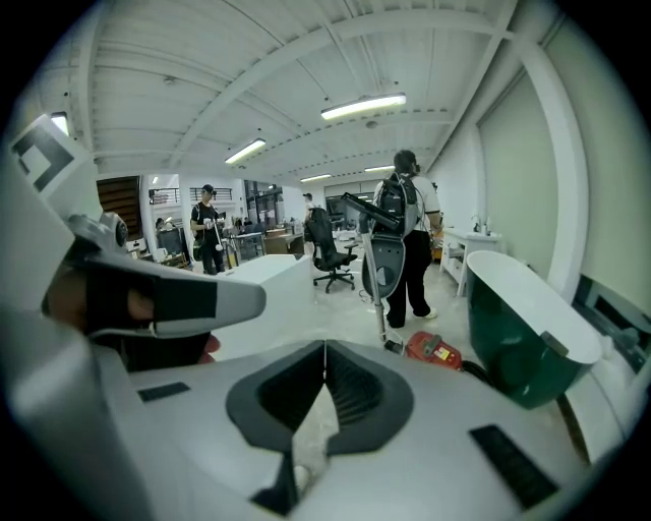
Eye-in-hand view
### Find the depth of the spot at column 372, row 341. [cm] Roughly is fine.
117

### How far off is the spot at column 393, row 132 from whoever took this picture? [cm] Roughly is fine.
270

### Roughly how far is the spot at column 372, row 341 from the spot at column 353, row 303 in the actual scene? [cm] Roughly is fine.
62

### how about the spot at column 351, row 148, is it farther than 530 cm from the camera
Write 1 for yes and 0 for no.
0

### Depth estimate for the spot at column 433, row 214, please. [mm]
962

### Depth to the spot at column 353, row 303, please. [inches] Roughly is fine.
70

